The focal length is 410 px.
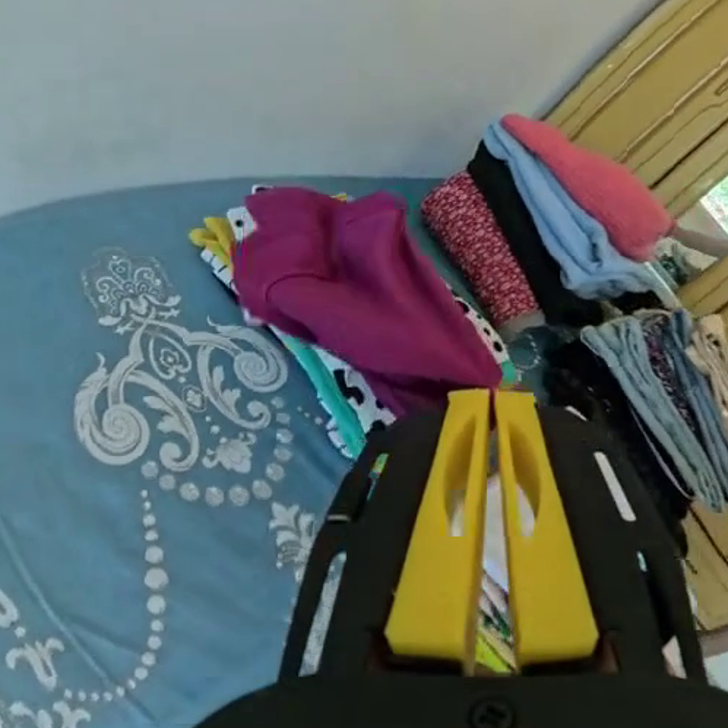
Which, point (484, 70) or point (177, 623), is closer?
point (177, 623)

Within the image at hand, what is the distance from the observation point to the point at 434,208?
0.858 m

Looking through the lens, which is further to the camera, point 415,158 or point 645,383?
point 415,158

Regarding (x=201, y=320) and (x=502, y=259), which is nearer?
(x=201, y=320)

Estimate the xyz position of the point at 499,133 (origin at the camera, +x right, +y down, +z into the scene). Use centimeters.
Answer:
(24.2, -47.4, 73.6)

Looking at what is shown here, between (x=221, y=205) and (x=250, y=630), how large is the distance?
613mm

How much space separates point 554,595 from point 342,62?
815mm

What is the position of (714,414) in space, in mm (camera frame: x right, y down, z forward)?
(568, 73, 502)

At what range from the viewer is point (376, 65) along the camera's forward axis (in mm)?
675

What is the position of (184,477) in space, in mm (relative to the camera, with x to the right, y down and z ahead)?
(-190, 109, 407)

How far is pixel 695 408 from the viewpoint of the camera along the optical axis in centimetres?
53.3

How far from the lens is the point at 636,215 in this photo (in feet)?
2.018

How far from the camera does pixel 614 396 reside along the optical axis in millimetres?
661

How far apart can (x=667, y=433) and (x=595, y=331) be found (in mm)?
239

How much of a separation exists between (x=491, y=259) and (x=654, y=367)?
377 millimetres

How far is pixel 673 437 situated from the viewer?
1.842 ft

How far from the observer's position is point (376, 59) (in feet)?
2.175

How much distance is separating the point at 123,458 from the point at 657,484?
0.813 m

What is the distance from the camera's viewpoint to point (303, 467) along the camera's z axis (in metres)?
0.467

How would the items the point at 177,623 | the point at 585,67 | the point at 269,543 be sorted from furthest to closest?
the point at 585,67
the point at 269,543
the point at 177,623

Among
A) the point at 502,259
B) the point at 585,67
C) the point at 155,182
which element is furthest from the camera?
the point at 585,67

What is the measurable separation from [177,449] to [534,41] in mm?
1099

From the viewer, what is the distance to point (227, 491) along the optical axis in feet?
1.362
